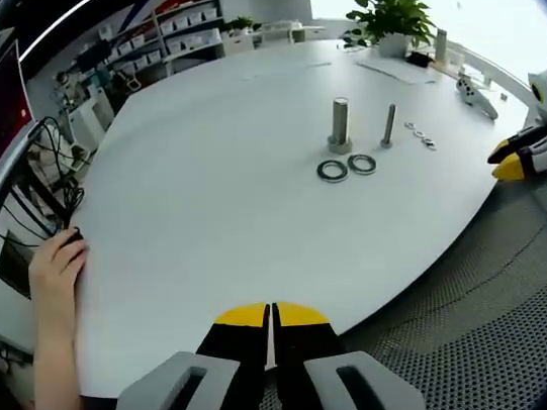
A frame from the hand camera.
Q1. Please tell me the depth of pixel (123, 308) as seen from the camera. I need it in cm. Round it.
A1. It's 16 centimetres away.

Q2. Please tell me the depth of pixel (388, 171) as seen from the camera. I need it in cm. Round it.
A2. It's 23 centimetres away.

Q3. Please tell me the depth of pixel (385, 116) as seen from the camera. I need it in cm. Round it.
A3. It's 31 centimetres away.

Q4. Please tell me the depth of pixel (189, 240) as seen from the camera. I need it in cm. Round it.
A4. It's 20 centimetres away.

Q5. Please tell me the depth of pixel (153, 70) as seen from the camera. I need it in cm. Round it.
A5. It's 318 centimetres away.

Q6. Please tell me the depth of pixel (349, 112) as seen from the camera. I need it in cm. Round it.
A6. It's 33 centimetres away.

